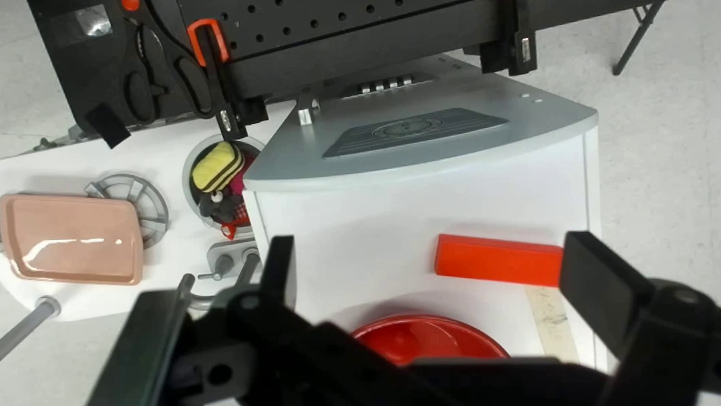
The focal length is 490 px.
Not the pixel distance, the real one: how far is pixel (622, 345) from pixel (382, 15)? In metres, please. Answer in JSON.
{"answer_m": 0.363}
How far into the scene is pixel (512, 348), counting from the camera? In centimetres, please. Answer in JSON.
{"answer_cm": 40.8}
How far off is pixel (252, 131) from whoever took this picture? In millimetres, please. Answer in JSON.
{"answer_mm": 733}
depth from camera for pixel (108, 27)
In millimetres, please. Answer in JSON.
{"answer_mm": 444}
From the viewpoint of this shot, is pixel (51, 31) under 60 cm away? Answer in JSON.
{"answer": true}
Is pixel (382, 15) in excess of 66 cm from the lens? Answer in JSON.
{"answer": false}
